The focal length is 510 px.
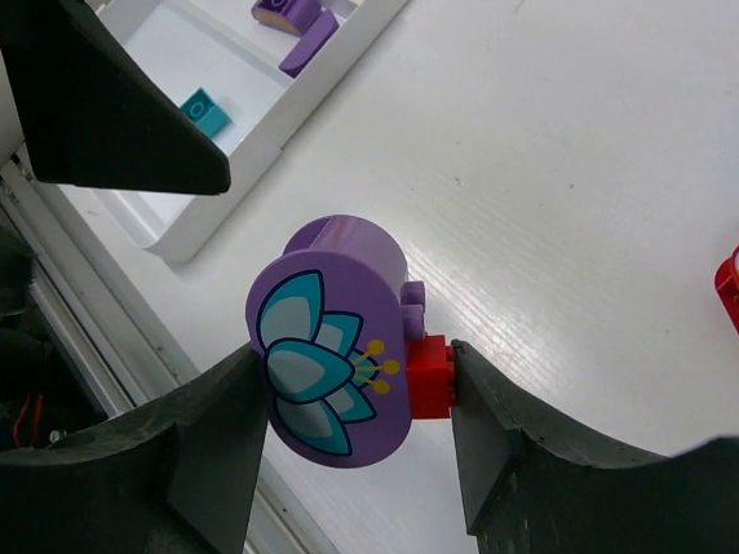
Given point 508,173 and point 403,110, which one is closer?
point 508,173

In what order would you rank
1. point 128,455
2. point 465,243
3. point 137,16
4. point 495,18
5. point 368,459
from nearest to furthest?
point 128,455
point 368,459
point 465,243
point 495,18
point 137,16

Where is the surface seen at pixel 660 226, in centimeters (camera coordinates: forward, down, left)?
(30.7, -3.1, -17.9)

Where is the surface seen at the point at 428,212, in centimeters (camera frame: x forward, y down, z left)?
(36.6, -4.6, -4.2)

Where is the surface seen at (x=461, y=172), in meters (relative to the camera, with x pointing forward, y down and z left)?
(0.366, -0.075, -0.067)

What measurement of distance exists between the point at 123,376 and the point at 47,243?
198 millimetres

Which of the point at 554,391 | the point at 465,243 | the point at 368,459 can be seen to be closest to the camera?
the point at 368,459

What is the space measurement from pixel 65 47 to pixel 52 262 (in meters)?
0.42

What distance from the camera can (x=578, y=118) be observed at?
13.63 inches

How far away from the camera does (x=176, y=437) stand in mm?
81

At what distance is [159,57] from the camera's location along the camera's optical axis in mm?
518

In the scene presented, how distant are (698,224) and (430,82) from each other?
21.6 cm

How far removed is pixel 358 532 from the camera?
1.044 ft

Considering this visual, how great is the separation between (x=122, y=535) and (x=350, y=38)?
0.41 metres

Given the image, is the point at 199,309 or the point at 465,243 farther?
the point at 199,309

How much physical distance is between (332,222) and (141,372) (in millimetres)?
350

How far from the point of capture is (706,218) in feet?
0.98

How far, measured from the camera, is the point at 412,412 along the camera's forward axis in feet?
0.42

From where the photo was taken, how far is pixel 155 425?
0.08 metres

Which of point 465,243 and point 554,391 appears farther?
point 465,243

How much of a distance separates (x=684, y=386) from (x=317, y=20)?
0.37 meters

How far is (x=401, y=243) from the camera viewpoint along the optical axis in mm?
366

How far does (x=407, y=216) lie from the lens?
37.1 centimetres
